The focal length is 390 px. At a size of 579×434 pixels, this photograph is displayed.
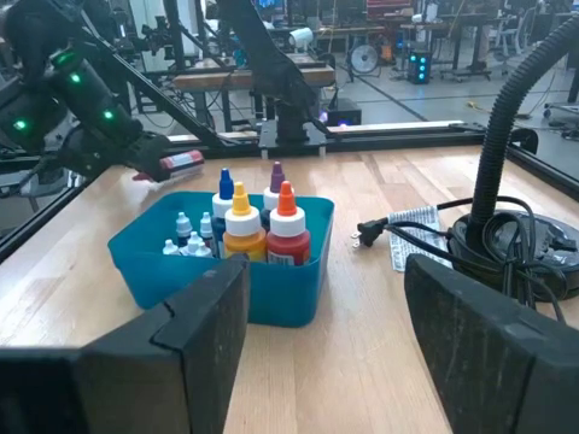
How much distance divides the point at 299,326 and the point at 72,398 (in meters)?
0.30

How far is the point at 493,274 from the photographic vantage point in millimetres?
336

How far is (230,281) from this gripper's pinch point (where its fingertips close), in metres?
0.03

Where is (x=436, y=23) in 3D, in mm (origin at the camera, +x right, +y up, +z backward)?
(1427, 1886, -3796)

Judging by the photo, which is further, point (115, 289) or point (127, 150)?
point (127, 150)

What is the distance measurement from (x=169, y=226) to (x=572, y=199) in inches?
20.27

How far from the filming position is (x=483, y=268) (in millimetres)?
341

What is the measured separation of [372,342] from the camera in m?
0.30

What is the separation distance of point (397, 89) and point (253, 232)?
401.3 cm

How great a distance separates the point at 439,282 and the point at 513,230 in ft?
1.04

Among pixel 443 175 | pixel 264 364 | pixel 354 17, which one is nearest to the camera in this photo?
pixel 264 364

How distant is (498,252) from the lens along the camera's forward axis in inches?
13.54

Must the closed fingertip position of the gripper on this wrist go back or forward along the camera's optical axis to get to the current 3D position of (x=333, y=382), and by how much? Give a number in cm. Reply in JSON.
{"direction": "forward", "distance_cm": 16.4}

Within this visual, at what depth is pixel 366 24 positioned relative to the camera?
12.295 ft

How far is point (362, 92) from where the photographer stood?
3875 millimetres

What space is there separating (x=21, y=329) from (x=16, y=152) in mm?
558

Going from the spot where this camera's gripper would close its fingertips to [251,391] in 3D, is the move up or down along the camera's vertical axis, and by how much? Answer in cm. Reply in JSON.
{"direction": "down", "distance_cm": 10.2}

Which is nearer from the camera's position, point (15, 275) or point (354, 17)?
point (15, 275)

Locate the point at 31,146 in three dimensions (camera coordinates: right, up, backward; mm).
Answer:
(-312, 86, -474)

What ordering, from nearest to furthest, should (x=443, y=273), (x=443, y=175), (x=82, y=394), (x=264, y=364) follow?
(x=82, y=394)
(x=443, y=273)
(x=264, y=364)
(x=443, y=175)

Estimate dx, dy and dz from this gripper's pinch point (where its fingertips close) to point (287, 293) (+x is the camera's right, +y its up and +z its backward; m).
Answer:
(-0.013, -0.040, -0.195)

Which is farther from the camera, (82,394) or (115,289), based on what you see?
(115,289)

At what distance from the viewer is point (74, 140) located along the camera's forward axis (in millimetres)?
518

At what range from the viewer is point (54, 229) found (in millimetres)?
513

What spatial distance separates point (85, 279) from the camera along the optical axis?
40.6 centimetres

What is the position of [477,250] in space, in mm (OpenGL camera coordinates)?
(176, -31, -367)

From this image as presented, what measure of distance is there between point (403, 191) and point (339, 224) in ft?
0.46
